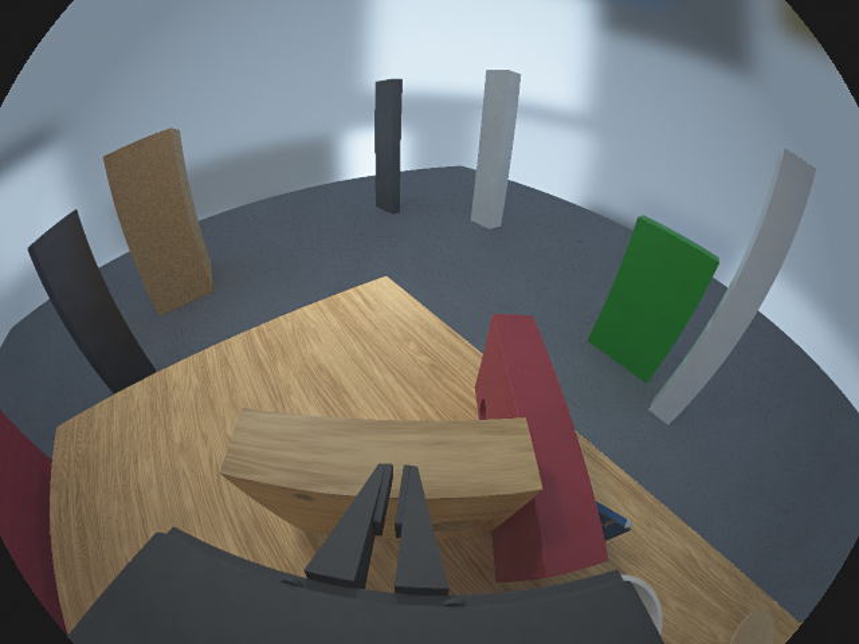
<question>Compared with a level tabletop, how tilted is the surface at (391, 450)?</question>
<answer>0°</answer>
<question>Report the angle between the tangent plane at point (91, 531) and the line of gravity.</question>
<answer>90°</answer>
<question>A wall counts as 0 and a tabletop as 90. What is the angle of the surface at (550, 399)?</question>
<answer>90°</answer>
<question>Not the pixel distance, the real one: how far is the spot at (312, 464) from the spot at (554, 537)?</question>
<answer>116 mm</answer>
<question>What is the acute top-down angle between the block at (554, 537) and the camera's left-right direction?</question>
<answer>89°</answer>
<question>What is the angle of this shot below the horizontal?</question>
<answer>40°</answer>
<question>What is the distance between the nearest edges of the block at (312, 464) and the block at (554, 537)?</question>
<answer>6 mm</answer>
